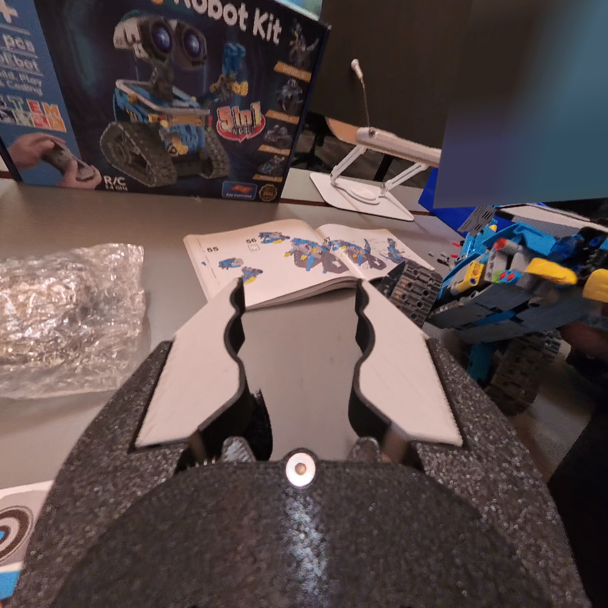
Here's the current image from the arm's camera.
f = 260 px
Between point <40, 292> and the grey table at <82, 210>, the one that lies farther from the camera is the grey table at <82, 210>.
Seen from the camera, of point <378, 575> and the open instruction booklet at <296, 260> the further one is the open instruction booklet at <296, 260>.
Looking at point <351, 417> and point <89, 110>, what sits nearer the lens is point <351, 417>.
